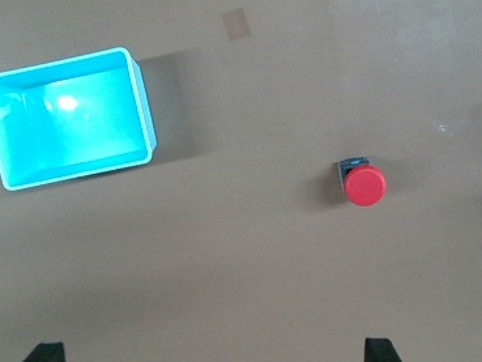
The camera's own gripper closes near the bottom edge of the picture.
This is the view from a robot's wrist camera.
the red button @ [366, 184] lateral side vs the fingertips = right
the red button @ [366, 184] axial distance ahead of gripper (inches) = 12.6
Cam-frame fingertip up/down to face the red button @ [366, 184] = up
